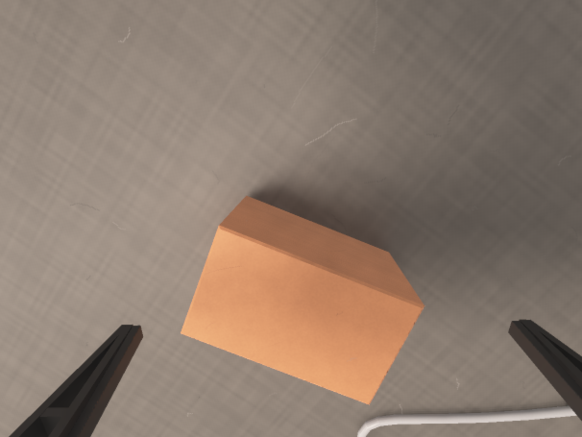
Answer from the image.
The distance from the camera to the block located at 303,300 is 4.6 in.
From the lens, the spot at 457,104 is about 6.0 in away.
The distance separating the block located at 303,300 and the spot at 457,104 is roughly 4.2 in.
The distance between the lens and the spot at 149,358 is 7.5 in.
